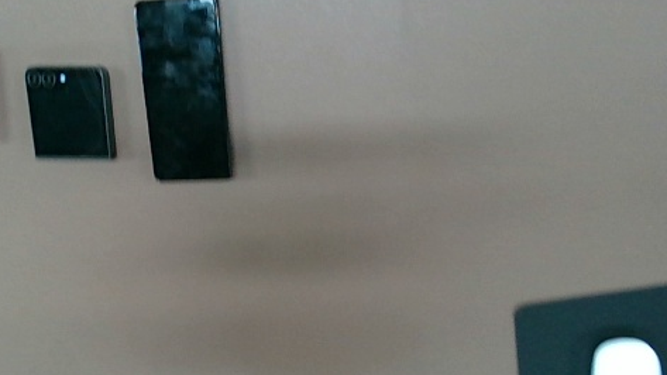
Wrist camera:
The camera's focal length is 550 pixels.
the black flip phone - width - 7 cm.
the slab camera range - 47 cm.
